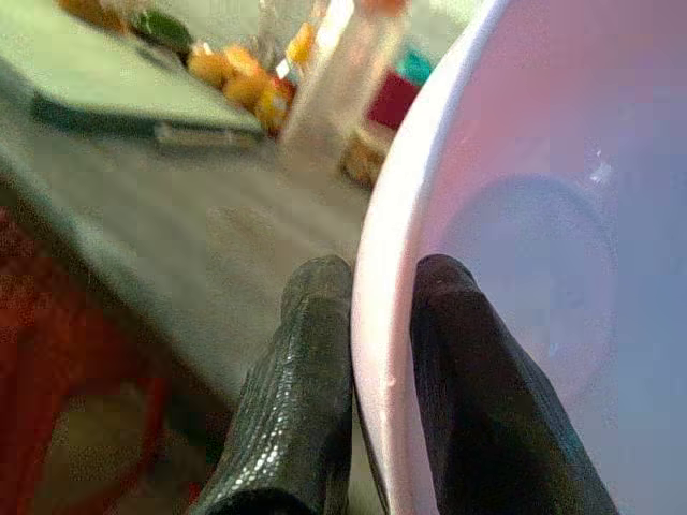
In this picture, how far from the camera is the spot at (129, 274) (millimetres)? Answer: 252 mm
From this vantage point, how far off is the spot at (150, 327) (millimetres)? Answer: 228 mm
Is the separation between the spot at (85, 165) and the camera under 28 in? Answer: yep
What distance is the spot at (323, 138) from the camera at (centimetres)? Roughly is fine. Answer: 51 cm
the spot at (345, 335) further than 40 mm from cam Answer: yep
